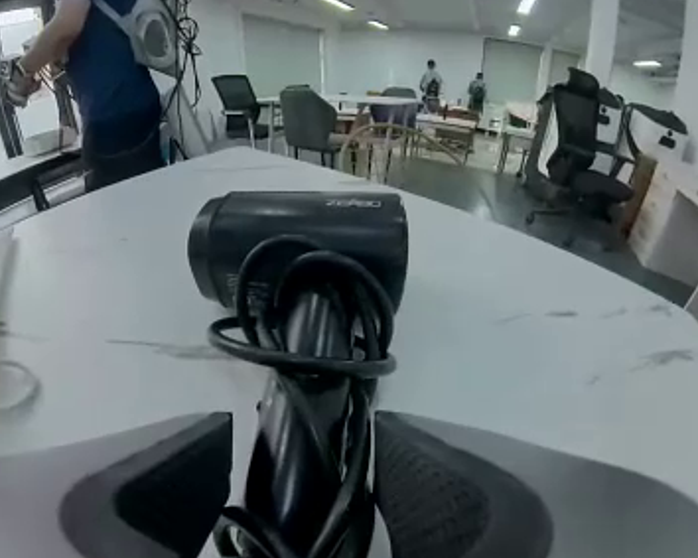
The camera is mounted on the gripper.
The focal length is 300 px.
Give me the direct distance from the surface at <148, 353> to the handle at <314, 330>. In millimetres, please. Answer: Just about 113mm.
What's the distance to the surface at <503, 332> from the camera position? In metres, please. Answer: 0.183m, roughly.
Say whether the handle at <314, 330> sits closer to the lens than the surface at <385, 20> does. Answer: yes
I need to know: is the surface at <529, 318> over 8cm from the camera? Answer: yes
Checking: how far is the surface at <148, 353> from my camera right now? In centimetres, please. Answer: It's about 14.8cm away.
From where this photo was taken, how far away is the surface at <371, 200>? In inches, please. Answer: The surface at <371, 200> sits about 6.0in away.
